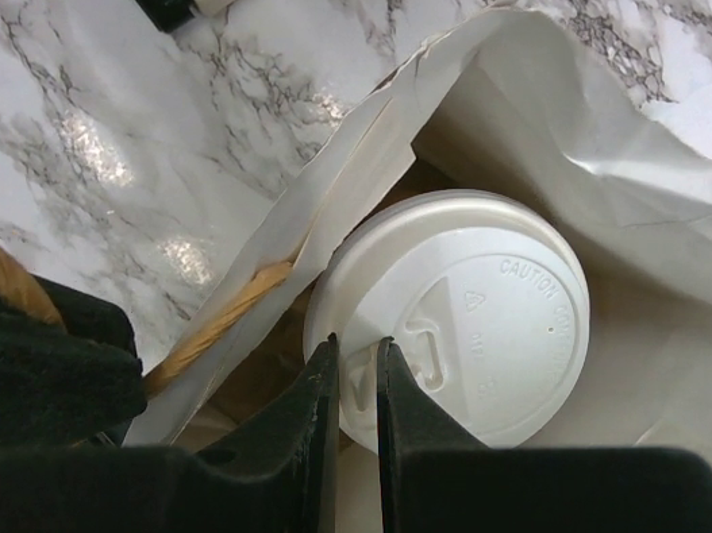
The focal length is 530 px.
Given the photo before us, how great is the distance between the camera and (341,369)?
0.481 ft

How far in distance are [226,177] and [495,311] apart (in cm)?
24.2

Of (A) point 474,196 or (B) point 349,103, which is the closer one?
(A) point 474,196

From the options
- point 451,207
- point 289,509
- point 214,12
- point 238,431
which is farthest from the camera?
point 214,12

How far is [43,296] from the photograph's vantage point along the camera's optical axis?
0.08 meters

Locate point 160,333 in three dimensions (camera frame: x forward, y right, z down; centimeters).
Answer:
(35.6, -12.9, 4.5)

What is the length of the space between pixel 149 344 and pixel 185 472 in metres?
0.34

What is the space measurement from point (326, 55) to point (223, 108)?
73 millimetres

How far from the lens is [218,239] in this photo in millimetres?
350

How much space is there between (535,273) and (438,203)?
0.03 metres

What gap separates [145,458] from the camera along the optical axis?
36mm

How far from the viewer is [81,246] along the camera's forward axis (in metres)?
0.35

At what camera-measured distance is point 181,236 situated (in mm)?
349

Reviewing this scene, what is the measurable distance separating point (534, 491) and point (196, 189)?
0.34 m

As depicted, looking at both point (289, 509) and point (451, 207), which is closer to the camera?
point (289, 509)

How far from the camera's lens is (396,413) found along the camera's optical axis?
0.09 m

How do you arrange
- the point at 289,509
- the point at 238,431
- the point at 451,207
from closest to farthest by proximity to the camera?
1. the point at 289,509
2. the point at 238,431
3. the point at 451,207

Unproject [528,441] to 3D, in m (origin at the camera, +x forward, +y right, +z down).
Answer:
(0.173, 0.058, 0.059)

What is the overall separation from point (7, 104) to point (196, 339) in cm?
32.1

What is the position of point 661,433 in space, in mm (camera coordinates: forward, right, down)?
(141, 85, 47)

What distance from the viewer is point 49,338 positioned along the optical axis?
0.07 metres

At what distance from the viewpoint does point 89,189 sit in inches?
13.51

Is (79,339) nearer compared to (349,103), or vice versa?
(79,339)
